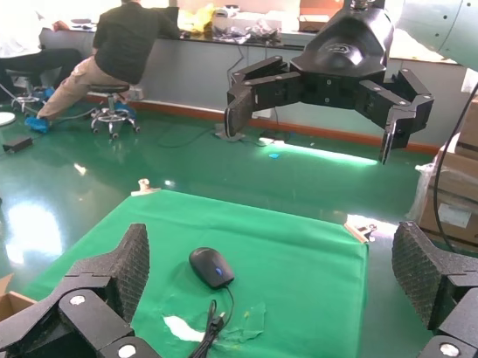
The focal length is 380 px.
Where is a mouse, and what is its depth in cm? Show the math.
Pixel: (210, 265)
Opposite edges: (198, 275), (224, 258)
Apparent size = √((224 - 198)² + (275 - 258)²) = 31 px
Actual size ≈ 5.8 cm
Distance from the camera = focal length · actual size / apparent size = 380 · 5.8 / 31 = 71.1 cm
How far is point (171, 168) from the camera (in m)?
2.81
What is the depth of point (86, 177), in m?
2.70
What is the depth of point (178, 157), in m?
2.98
